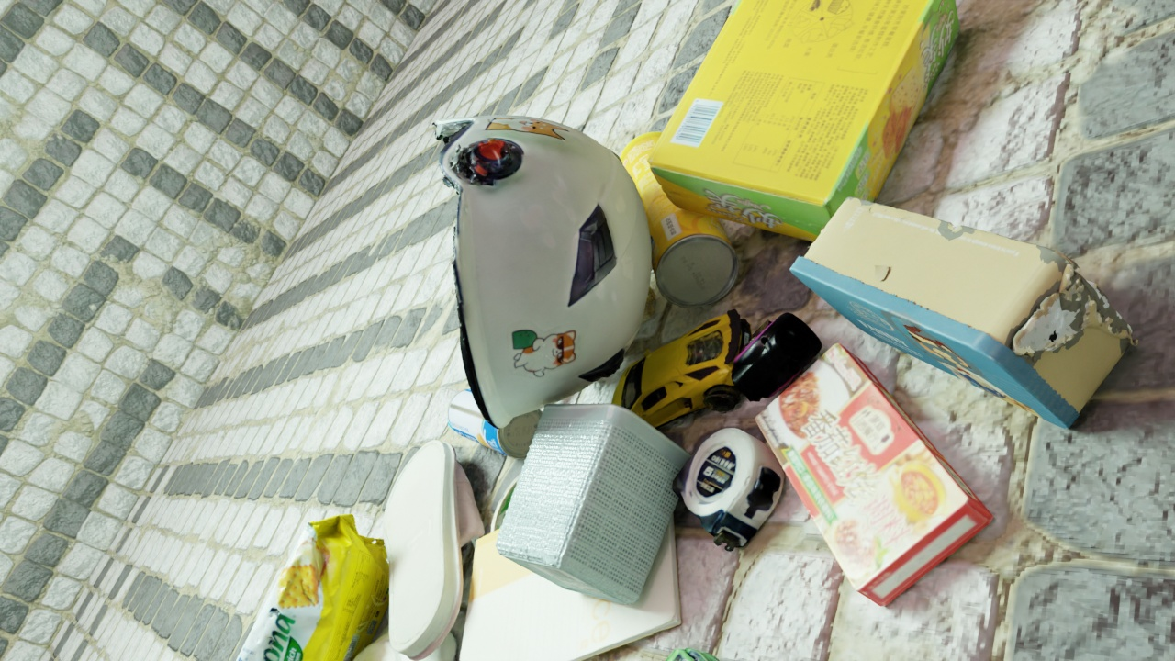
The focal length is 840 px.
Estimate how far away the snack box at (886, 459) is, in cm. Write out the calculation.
Edges: (785, 388), (936, 565)
Physical size across the view ≈ 13.4 cm
Size in pixels = √((936 - 785)² + (565 - 388)²) = 233 px
Depth = focal length · physical size / size in pixels = 840 · 13.4 / 233 = 48.3 cm
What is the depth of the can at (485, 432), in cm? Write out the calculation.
Edges: (447, 411), (533, 436)
Physical size across the view ≈ 8.8 cm
Size in pixels = √((533 - 447)² + (436 - 411)²) = 90 px
Depth = focal length · physical size / size in pixels = 840 · 8.8 / 90 = 82.1 cm
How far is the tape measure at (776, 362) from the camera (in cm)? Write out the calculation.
Edges: (737, 390), (809, 326)
Physical size across the view ≈ 6.4 cm
Size in pixels = √((809 - 737)² + (390 - 326)²) = 96 px
Depth = focal length · physical size / size in pixels = 840 · 6.4 / 96 = 56.0 cm
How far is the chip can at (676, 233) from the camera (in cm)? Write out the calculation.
Edges: (657, 132), (706, 305)
Physical size across the view ≈ 16.4 cm
Size in pixels = √((706 - 657)² + (305 - 132)²) = 180 px
Depth = focal length · physical size / size in pixels = 840 · 16.4 / 180 = 76.5 cm
